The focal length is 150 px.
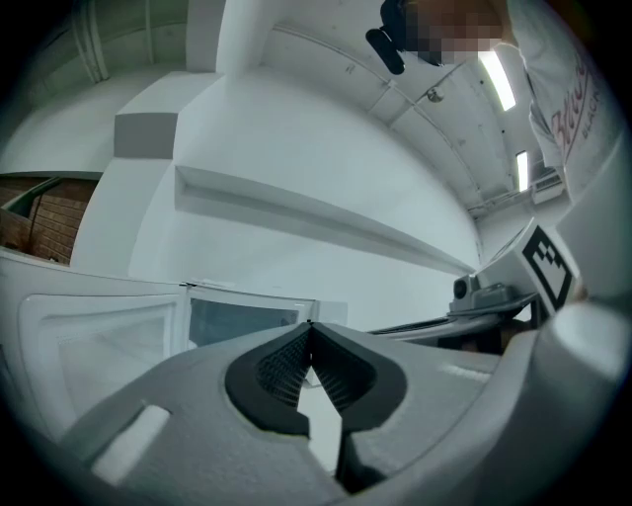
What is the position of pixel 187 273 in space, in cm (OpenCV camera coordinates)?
(-57.6, 10.2, 54.9)

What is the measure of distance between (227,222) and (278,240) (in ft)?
0.915

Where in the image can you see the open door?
(100, 336)

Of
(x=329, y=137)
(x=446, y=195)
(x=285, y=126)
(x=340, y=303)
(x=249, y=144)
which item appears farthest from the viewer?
(x=446, y=195)

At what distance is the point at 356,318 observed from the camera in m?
0.872

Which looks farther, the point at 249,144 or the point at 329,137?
the point at 329,137

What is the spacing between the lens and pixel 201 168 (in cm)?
52.4

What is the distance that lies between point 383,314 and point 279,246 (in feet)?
2.834

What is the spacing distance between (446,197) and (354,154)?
2132 mm

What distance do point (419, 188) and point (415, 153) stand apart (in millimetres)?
869

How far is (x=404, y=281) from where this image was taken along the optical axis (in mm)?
1150

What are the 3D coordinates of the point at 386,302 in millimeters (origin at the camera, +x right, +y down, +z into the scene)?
(532, 387, 1010)

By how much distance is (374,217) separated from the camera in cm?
89.3

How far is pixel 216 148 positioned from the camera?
0.568 metres

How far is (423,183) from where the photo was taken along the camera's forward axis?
1496 mm

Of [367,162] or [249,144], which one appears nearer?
[249,144]

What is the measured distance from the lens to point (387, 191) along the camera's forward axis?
3.432ft

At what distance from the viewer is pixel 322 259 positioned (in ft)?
2.826
